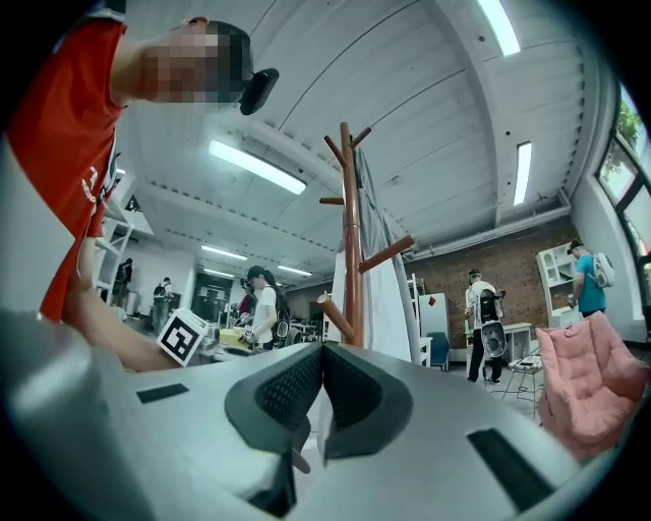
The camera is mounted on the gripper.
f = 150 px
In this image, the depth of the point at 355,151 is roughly 0.4 meters.
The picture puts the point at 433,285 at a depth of 3.2 meters.
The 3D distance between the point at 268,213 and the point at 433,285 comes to 4.0 meters.
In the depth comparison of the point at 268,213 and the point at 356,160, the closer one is the point at 356,160.
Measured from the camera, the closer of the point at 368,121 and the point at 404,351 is the point at 404,351.
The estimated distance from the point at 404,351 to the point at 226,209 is 3.4 meters.
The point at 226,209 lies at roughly 2.6 meters from the camera.
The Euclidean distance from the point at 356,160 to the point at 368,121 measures 1.5 meters.
